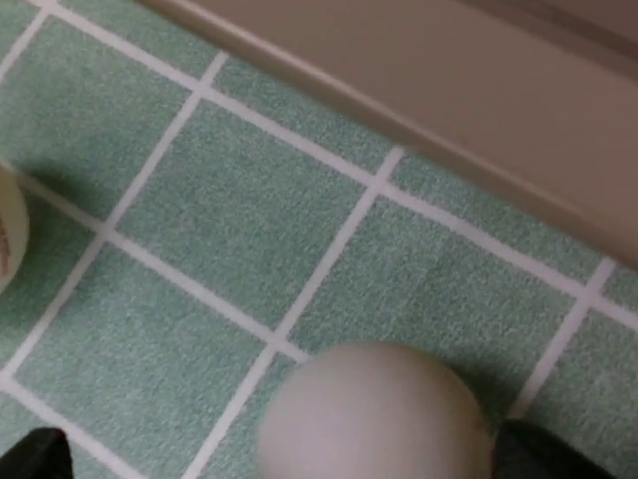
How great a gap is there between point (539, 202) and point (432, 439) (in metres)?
0.062

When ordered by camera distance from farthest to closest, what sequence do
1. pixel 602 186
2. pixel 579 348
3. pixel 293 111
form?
pixel 293 111
pixel 579 348
pixel 602 186

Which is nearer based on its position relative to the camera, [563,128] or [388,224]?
[563,128]

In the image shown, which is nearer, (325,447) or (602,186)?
(602,186)

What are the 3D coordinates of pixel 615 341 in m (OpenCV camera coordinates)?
(0.056, 0.020, 0.155)

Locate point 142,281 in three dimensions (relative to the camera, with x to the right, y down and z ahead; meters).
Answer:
(-0.039, 0.009, 0.172)

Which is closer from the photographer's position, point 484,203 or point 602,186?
point 602,186

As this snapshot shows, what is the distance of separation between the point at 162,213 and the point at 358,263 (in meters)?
0.046

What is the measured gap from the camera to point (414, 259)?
16.5 cm

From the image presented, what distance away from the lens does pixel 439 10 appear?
8.4 cm

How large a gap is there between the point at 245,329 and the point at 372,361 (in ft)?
0.122

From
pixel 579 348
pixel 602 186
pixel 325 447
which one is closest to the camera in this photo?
pixel 602 186

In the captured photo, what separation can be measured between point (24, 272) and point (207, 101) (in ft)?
0.190

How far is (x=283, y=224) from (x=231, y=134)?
25mm

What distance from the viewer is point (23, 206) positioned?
0.541 ft

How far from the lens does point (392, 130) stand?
0.082 meters

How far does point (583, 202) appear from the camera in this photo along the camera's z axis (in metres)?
0.075

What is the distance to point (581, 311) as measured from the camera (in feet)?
0.516

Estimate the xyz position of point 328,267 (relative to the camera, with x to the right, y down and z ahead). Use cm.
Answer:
(0.2, 0.6, 16.7)

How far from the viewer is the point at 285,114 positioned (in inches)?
7.02

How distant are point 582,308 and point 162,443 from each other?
0.291 ft

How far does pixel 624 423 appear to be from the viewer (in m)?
0.151

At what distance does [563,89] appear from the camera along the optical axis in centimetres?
8.0
